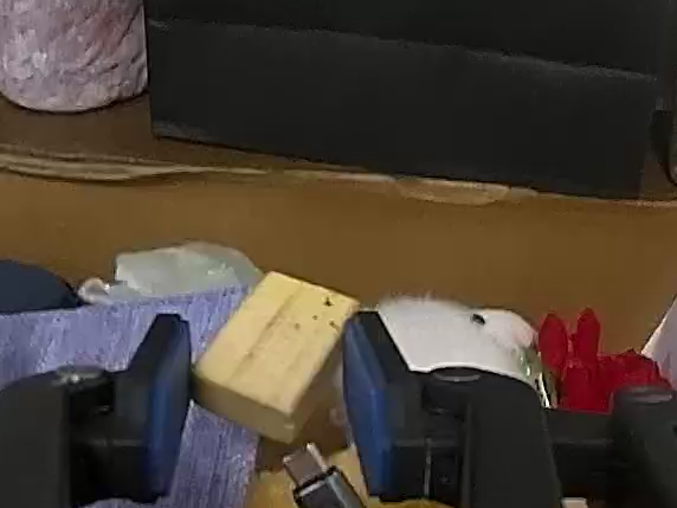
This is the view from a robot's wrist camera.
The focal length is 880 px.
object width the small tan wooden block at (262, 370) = 0.8 inches
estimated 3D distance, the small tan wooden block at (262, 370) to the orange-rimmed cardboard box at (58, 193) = 7.4 inches
